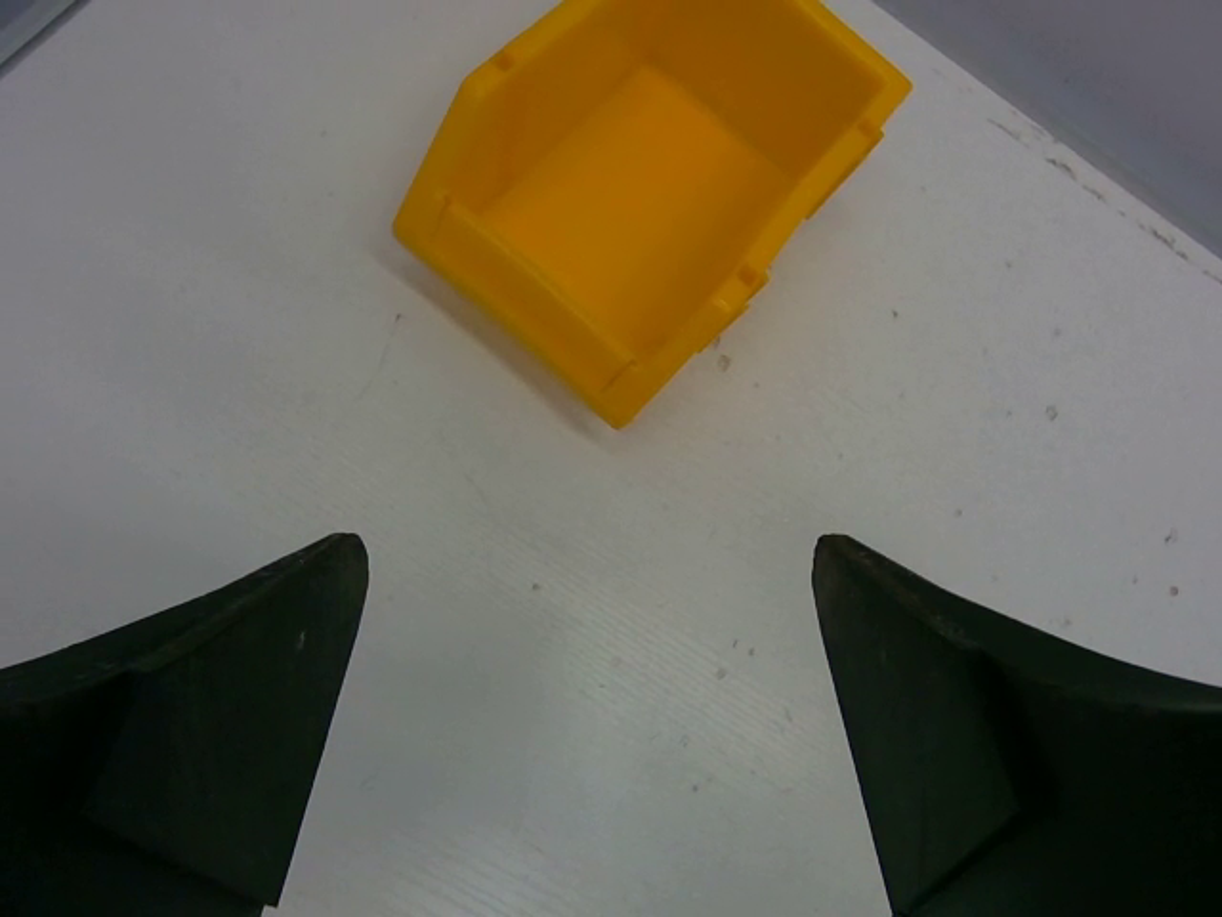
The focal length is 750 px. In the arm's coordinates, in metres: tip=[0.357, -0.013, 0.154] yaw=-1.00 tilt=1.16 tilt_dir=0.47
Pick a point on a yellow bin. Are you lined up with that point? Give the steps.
Yellow bin: pixel (613, 186)
Going straight down, the gripper lands at: (507, 641)
Error right in the image ≈ 0.037 m
Error up in the image ≈ 0.204 m
Image right, in the arm's axes = (cos(yaw), sin(yaw)) = (cos(-1.00), sin(-1.00)) = (0.540, -0.841)
Image up, in the arm's axes = (-sin(yaw), cos(yaw)) = (0.841, 0.540)
Move = error right * image right + error up * image up = 0.037 * (0.540, -0.841) + 0.204 * (0.841, 0.540) = (0.192, 0.079) m
Target = tip + move = (0.357, -0.013) + (0.192, 0.079) = (0.549, 0.066) m
Distance to move = sqrt(0.192^2 + 0.079^2) = 0.208 m
Lined up (within 0.02 m)? 0.208 >= 0.02, so no
